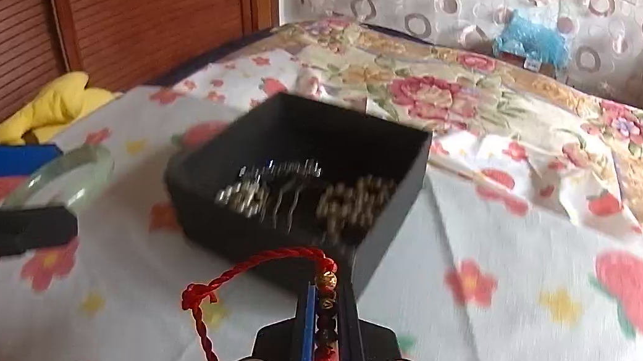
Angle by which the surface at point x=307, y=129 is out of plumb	10°
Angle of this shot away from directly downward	51°
